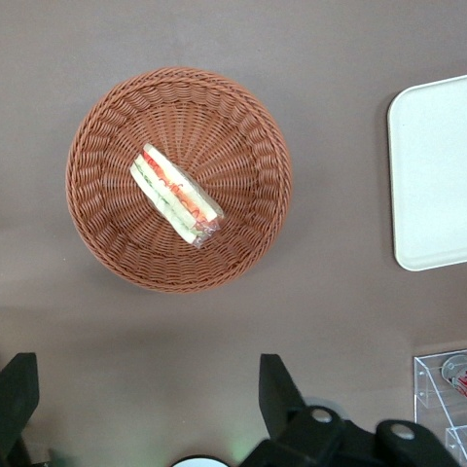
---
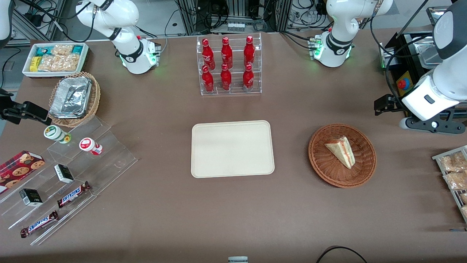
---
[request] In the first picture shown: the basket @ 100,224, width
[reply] About 11.4 inches.
